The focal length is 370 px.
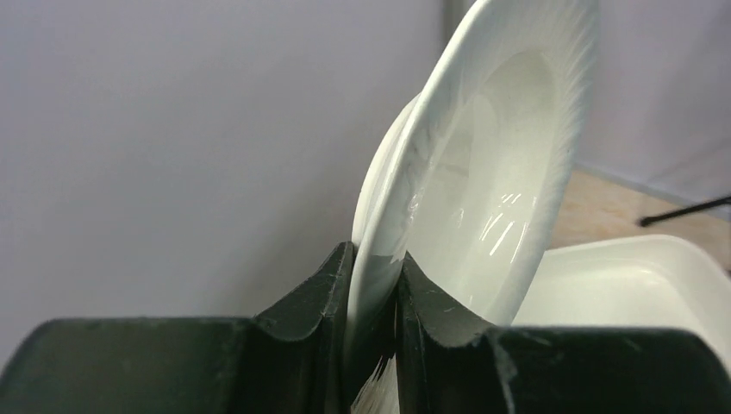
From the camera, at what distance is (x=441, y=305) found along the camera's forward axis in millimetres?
86

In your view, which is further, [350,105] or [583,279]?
[583,279]

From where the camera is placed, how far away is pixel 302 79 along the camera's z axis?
0.43 m

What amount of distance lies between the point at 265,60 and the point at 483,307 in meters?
0.31

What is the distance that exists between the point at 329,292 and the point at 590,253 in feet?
2.00

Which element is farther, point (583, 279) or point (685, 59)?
point (583, 279)

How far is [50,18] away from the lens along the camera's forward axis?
226mm

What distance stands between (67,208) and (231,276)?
20.9 cm

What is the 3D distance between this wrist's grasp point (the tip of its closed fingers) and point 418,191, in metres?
0.05

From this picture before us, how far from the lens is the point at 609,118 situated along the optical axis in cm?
65.0

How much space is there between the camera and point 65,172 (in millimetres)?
263

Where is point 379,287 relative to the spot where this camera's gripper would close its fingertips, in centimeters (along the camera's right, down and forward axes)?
(0.2, 0.4, -4.3)

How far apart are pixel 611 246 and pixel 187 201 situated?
600 mm

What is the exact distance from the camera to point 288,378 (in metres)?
0.05

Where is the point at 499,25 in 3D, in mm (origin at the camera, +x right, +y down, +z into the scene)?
(40, -57, 117)

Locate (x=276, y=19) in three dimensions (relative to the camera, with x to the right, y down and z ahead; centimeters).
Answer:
(-9.4, -18.6, 36.6)

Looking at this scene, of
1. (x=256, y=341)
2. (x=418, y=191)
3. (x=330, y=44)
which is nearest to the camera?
(x=256, y=341)

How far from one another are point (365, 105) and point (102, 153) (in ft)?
1.20

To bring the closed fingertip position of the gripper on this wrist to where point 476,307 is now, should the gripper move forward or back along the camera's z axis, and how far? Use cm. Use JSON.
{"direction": "forward", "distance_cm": 6.6}

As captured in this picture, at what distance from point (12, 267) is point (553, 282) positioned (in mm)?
675

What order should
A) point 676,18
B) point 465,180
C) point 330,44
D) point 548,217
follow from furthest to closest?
point 676,18 > point 330,44 > point 548,217 > point 465,180

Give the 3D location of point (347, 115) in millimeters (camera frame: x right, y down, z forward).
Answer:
(-34, -132, 536)

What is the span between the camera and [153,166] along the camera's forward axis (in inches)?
12.52

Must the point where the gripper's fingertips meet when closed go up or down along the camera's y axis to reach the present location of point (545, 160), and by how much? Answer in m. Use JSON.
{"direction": "up", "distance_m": 0.045}

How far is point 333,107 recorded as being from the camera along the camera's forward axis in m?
0.50

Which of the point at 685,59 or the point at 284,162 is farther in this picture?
the point at 685,59

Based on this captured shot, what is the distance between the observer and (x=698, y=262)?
54.3 centimetres
